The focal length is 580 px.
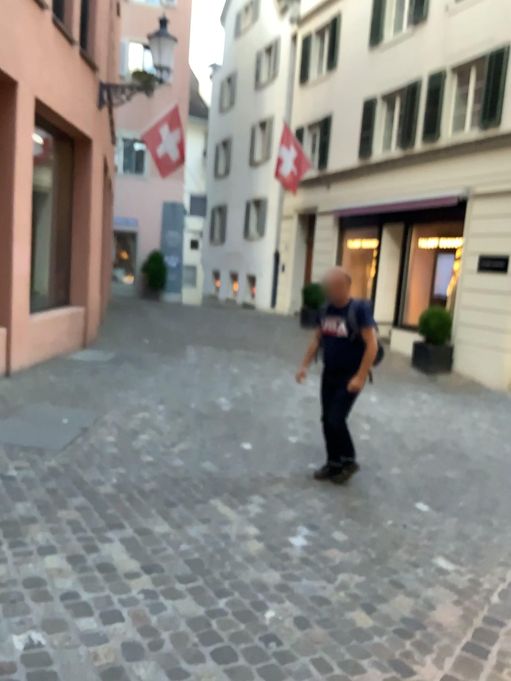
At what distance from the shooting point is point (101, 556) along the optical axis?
2697 millimetres

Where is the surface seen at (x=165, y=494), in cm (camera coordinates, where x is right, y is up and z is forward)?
(-56, -101, 361)

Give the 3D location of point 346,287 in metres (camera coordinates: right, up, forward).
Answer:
(0.68, 0.34, 4.28)

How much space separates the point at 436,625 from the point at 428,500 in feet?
6.48

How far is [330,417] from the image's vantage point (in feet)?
14.2

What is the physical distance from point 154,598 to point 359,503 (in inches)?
78.6

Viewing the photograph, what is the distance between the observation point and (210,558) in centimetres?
285

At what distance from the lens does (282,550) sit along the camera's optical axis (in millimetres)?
3080

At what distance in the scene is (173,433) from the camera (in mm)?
4852

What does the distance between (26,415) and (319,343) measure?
2.38 meters

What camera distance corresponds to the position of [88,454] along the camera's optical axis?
4062 millimetres

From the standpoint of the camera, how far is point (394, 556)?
3.28 m

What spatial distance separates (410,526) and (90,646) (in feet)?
7.87

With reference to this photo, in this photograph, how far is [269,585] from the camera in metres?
2.69

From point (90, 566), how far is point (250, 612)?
75 centimetres

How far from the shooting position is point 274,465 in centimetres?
439

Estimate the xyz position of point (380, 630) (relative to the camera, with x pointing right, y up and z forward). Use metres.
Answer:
(0.54, -1.27, 2.45)
